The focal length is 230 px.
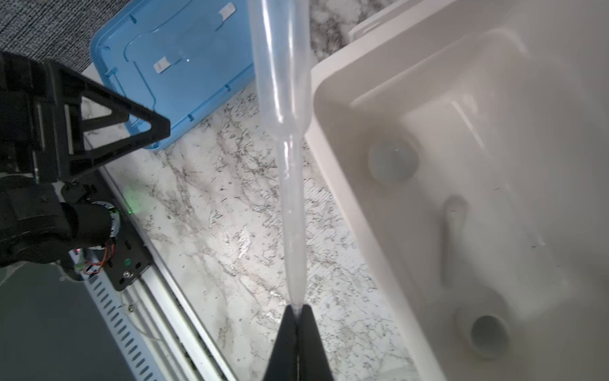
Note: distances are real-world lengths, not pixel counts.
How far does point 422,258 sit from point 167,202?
1.256ft

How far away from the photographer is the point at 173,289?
34.5 centimetres

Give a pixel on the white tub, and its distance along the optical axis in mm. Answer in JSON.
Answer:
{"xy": [335, 108], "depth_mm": 207}

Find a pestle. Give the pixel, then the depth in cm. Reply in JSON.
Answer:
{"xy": [452, 232], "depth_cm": 30.7}

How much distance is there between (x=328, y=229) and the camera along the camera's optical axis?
1.070ft

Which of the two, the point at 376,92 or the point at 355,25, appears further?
the point at 355,25

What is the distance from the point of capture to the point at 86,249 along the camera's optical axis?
0.356m

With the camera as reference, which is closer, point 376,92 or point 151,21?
point 376,92

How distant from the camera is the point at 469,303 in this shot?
0.973 ft

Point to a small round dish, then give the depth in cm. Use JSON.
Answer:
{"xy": [392, 161], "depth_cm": 32.4}

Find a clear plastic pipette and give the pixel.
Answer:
[282,80]

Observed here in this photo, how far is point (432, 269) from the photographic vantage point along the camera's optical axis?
0.305 m

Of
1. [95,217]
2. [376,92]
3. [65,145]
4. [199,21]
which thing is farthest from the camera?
[199,21]

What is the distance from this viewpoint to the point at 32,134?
5.16 inches

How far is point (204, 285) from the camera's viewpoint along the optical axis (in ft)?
1.113

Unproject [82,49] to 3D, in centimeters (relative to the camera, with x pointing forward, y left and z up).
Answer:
(43.8, 44.1, 26.1)

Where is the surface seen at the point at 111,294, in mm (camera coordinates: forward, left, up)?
(354, 305, -153)

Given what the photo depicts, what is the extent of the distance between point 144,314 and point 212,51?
40.2cm

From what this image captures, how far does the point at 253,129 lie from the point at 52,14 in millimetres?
405

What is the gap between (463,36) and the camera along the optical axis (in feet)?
0.692

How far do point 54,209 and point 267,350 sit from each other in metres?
0.313
